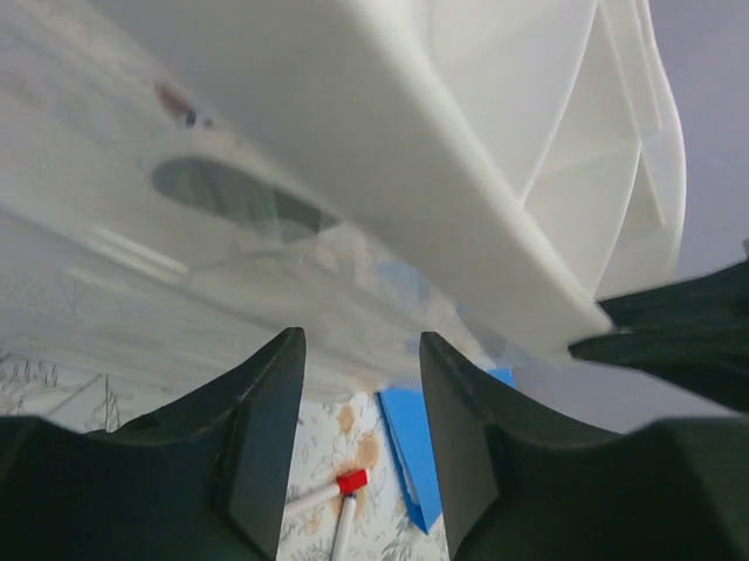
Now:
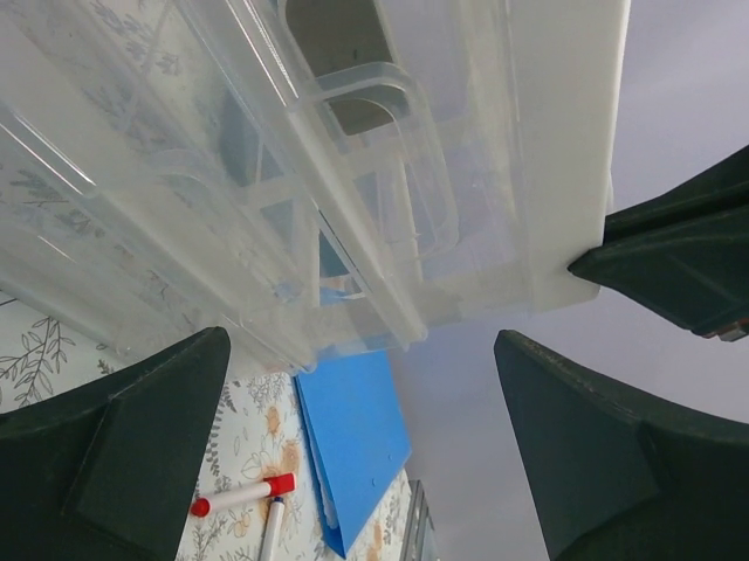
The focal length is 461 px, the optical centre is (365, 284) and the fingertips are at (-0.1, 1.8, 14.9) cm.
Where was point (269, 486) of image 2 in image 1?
[338, 487]
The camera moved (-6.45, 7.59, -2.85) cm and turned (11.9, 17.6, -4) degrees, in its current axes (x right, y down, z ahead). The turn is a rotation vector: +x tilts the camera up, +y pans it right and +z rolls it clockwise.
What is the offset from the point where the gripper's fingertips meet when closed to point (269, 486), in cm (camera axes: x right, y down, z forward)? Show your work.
Same point in image 1: (338, 487)
Lens distortion: small
With the camera's turn undone = (338, 487) rotated by (-11.9, -17.6, 4) degrees = (152, 630)
Disparity in y = 630 - 486 = 144 px
Pixels from centre = 630 - 284 = 346 px
Depth = (focal length * move down - pixels from centre * move ahead) / disparity = (461 * 7.59 - 346 * (-2.85)) / 144 = (3498.99 - (-986.1)) / 144 = 4485.09 / 144 = 31.1 cm
Right of the camera = (x - centre x) * depth / focal length = (269 - 365) * 31.1 / 461 = -6.5 cm
Down from the camera = (y - centre y) * depth / focal length = (486 - 284) * 31.1 / 461 = 13.6 cm
From the fingertips = (right, down, depth) - fingertips = (-6.5, 13.6, 31.1) - (-0.1, 1.8, 14.9) = (-6.4, 11.8, 16.2) cm
If I closed now, would that point be between the fingertips? no
